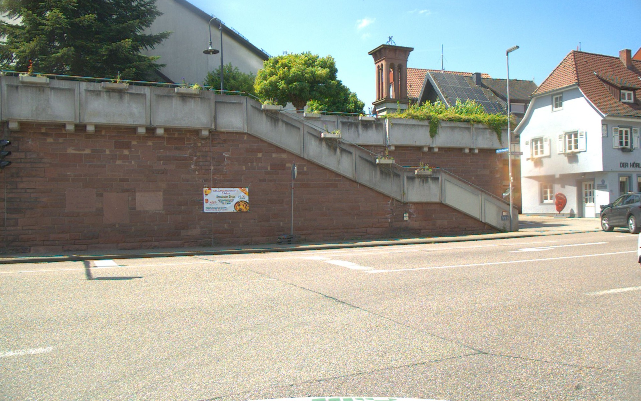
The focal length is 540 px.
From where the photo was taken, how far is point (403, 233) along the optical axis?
23180mm

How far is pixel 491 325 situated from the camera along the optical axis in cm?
633

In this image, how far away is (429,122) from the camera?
26.7 metres

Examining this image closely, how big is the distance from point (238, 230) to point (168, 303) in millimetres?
12410

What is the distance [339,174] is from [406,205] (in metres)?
3.41

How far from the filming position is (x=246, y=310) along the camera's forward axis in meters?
7.31

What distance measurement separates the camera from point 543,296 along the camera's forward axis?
8.23 meters

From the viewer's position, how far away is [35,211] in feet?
56.7

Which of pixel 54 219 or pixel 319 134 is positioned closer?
pixel 54 219

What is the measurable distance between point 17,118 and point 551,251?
16136 millimetres

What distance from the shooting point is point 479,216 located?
24719mm

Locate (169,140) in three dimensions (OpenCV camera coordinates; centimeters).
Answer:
(-557, -194, 1923)

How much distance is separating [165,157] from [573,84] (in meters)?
25.3

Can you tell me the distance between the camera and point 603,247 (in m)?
15.3

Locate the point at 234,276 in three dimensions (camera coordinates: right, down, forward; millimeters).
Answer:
(-1791, 1482, 10538)

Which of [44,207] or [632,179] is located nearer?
[44,207]

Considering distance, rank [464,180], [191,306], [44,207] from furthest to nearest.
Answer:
1. [464,180]
2. [44,207]
3. [191,306]

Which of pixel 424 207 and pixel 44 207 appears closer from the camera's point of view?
pixel 44 207

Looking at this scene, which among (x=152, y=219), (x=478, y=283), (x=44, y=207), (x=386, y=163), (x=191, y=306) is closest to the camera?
(x=191, y=306)

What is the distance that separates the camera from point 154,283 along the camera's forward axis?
387 inches

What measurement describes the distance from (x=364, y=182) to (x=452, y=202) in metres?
4.54

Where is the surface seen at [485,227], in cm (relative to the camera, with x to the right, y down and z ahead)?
(742, 132, 2505)

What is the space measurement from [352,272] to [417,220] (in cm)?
1302
